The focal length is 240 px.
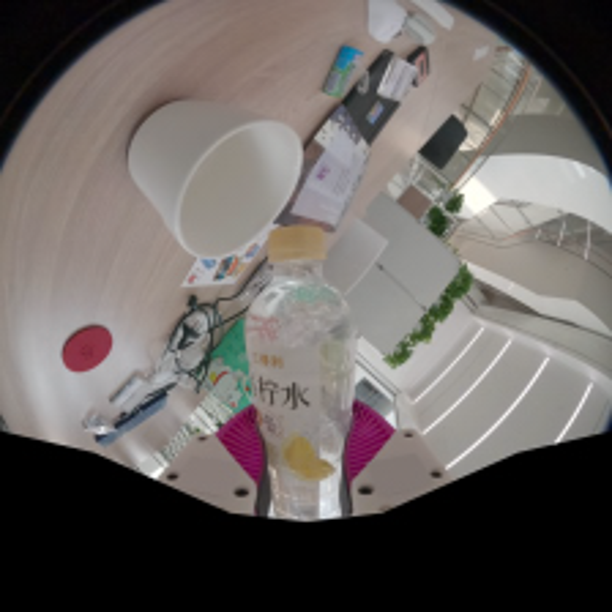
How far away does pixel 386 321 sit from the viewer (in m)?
2.845

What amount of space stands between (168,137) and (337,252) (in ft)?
2.959

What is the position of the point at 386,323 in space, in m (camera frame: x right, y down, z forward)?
(0.997, 0.236, 2.849)

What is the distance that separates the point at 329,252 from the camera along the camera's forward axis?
3.167ft

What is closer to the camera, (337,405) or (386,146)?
(337,405)

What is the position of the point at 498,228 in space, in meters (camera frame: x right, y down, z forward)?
(4.350, -1.731, 3.828)

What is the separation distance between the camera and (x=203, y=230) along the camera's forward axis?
0.439 feet

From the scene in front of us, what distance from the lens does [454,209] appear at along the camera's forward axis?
259.3 centimetres

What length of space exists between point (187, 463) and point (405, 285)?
2968 millimetres

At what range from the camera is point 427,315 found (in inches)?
110.90

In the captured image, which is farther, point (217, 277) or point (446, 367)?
point (446, 367)

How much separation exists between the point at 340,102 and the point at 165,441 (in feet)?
4.546

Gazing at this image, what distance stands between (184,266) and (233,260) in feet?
0.362

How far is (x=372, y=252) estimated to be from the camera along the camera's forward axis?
36.60 inches

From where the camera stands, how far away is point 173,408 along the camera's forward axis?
2.191 feet

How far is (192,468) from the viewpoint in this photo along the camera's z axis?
0.227 feet

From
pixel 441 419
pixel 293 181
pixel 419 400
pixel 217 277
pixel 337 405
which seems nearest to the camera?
pixel 337 405

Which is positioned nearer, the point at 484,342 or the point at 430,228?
the point at 430,228

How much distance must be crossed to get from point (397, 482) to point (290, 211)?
14.49 inches

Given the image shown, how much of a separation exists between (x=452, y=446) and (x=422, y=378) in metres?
3.362

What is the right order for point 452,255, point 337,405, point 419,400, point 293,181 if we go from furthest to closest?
point 419,400 > point 452,255 > point 293,181 > point 337,405

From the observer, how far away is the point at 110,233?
0.150 meters

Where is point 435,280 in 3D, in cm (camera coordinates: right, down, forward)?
(159.9, -30.5, 263.7)
